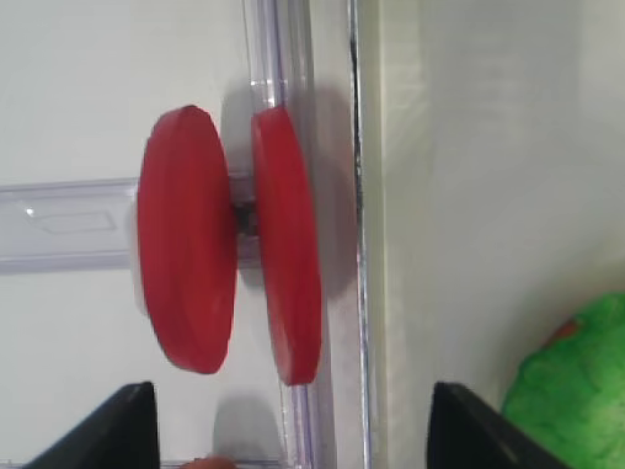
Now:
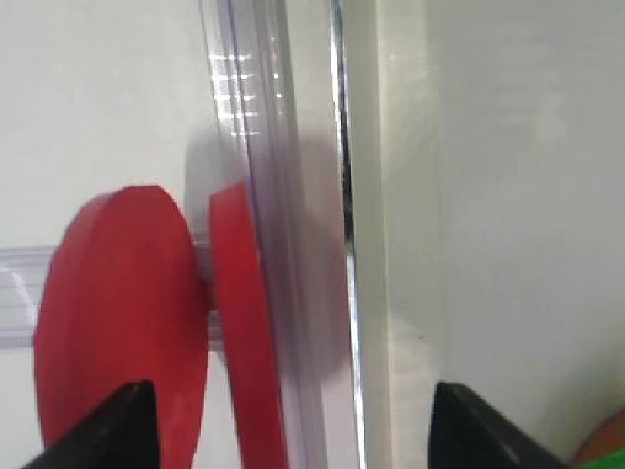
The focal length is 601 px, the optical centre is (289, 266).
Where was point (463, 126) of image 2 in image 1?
[447, 77]
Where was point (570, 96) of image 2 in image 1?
[530, 54]
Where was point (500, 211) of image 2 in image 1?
[476, 148]
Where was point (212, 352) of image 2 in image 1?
[238, 270]
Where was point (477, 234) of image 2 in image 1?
[458, 168]
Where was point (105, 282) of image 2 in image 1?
[181, 170]
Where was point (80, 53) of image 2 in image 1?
[139, 14]
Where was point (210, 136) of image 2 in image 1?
[243, 84]
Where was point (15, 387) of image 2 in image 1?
[64, 306]
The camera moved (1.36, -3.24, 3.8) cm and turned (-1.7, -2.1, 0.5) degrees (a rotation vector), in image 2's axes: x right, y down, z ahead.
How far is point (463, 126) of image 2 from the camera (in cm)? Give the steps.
In image 1: (447, 77)
Lens distortion: small
Without the rotation = (447, 77) rotated by (1.7, 2.1, -0.5) degrees = (471, 54)
Shift in y = 54 - 126 = -72 px
Pixels from centre = 54 - 266 = -212 px
Depth = (focal length × move down - pixels from centre × move ahead) / shift = (601 × (-3.24) - (-212) × 3.8) / (-72) = (-1947.24 - (-805.6)) / (-72) = -1141.64 / (-72) = 15.9 cm
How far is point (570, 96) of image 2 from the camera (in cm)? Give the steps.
In image 1: (530, 54)
Lens distortion: small
Without the rotation = (530, 54) rotated by (1.7, 2.1, -0.5) degrees = (557, 28)
Shift in y = 28 - 96 = -68 px
Pixels from centre = 28 - 266 = -238 px
Depth = (focal length × move down - pixels from centre × move ahead) / shift = (601 × (-3.24) - (-238) × 3.8) / (-68) = (-1947.24 - (-904.4)) / (-68) = -1042.84 / (-68) = 15.3 cm
